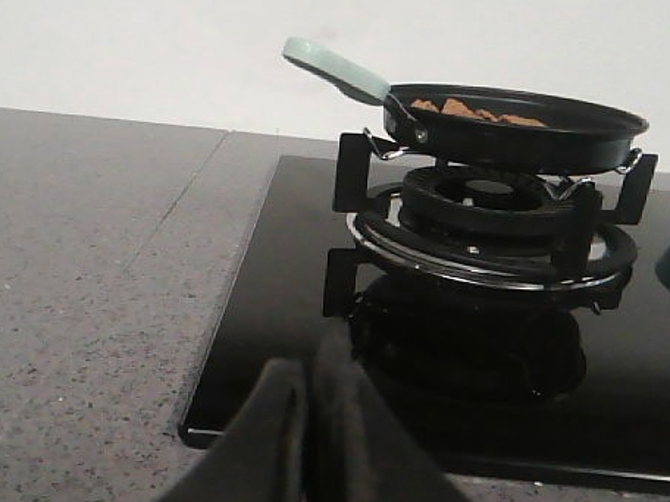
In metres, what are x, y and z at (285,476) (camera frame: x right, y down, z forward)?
(-0.006, 0.026, 0.083)

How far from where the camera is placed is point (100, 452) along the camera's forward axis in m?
0.247

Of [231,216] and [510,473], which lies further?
[231,216]

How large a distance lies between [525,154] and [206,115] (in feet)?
1.397

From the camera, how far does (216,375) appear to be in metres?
0.292

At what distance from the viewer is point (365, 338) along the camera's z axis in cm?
33.6

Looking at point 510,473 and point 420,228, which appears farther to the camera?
point 420,228

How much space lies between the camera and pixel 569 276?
1.313 ft

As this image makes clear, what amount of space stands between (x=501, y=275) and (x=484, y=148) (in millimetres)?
70

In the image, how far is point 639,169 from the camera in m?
0.480

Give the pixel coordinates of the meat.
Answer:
[482, 110]

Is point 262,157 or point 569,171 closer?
point 569,171

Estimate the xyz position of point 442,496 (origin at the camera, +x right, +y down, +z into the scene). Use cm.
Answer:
(1.2, 2.7, 7.9)

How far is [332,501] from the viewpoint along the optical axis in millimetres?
91

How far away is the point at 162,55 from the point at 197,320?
0.440 metres

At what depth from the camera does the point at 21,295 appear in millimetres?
351

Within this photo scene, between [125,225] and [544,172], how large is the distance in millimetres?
255

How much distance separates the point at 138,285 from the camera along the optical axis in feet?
1.227
